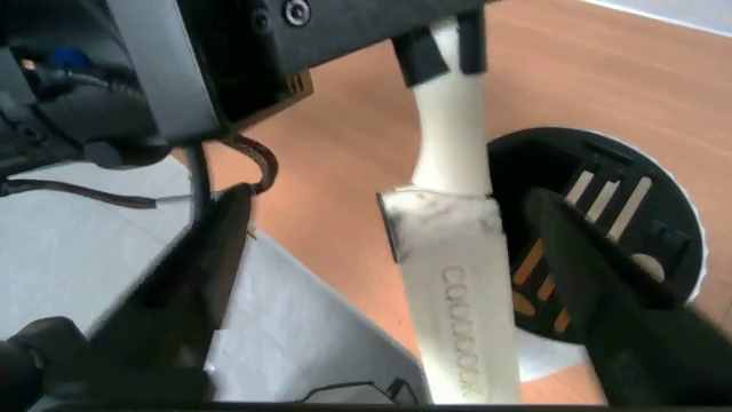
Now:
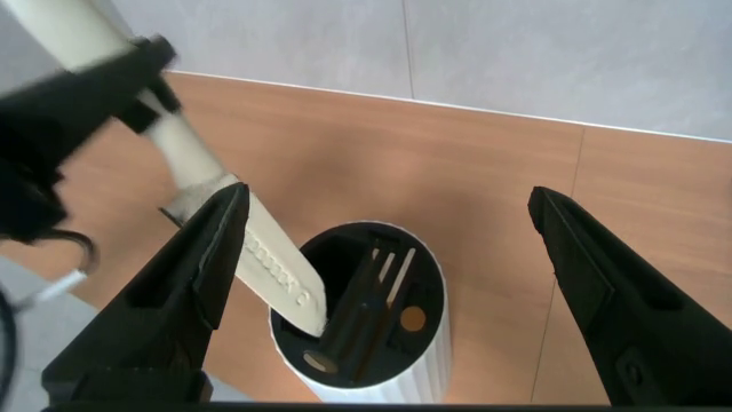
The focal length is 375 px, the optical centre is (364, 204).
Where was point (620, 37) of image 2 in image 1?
out of view
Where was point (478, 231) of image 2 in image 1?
hidden
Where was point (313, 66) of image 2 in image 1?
out of view
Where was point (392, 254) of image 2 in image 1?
[614, 183]
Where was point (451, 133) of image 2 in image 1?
[624, 49]
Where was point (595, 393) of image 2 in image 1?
out of view
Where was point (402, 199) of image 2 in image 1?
[546, 120]
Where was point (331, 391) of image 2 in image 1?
[517, 335]
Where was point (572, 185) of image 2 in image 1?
out of view
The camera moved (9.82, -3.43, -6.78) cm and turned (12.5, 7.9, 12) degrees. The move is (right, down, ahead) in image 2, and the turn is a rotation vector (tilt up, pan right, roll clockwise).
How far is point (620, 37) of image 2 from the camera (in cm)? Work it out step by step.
Match in image 1: out of view, so can't triangulate
Estimated depth ≈ 53.9 cm
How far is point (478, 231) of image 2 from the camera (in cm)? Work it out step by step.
Match in image 1: hidden, so can't triangulate
Estimated depth ≈ 55.8 cm
